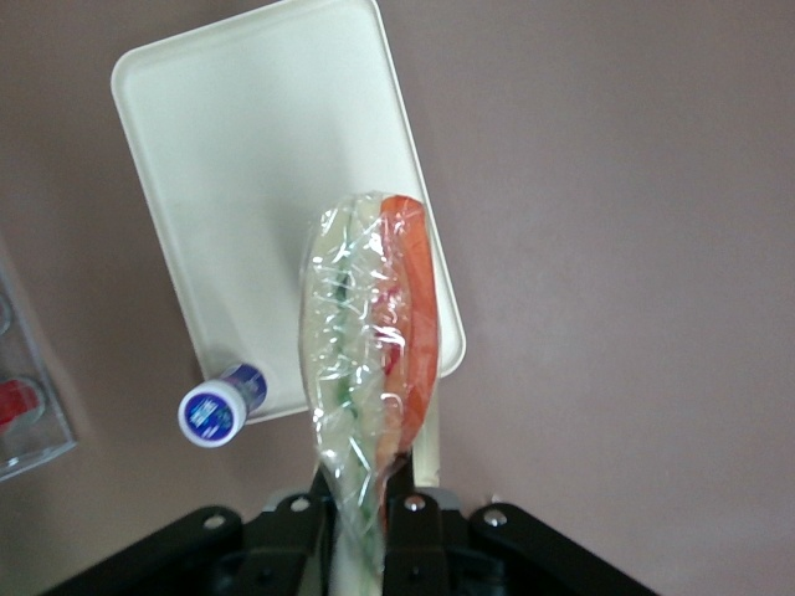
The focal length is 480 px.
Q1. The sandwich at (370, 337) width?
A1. about 3.8cm

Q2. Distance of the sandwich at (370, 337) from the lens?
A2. about 13.4cm

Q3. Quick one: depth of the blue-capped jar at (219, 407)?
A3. about 41.0cm

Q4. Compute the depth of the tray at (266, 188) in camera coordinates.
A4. about 46.5cm

